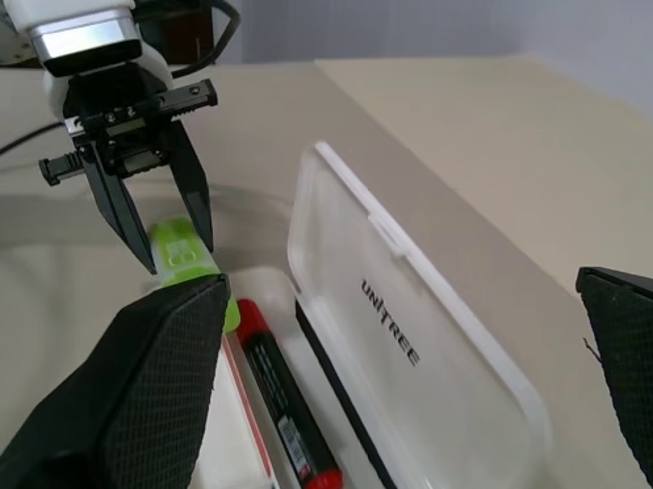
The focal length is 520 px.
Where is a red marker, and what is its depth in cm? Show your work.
Position in the image: (281, 406)
Edges: (269, 408), (299, 393)
Size in pixels = √((299 − 269)² + (408 − 393)²) = 34 px
Physical size ≈ 1.5 cm
Depth = focal length × physical size / size in pixels = 520 × 1.5 / 34 = 22.9 cm
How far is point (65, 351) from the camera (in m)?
0.247
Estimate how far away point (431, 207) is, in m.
0.429
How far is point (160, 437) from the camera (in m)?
0.069
